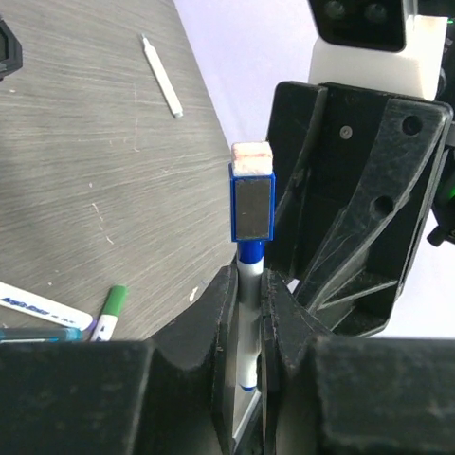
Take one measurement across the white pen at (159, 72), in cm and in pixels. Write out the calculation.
True span ~ 11.3 cm
Endpoints: (142, 34), (180, 117)
Span in the image = sqrt((180 - 142)**2 + (117 - 34)**2) = 91 px
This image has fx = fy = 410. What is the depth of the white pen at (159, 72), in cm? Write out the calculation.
Distance = focal length * true span / span in the image = 410 * 11.3 / 91 = 50.9 cm
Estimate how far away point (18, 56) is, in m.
0.252
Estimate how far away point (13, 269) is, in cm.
26.3
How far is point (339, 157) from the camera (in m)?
0.179
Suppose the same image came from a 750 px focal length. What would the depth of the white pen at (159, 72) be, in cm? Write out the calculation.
Distance = focal length * true span / span in the image = 750 * 11.3 / 91 = 93.1 cm
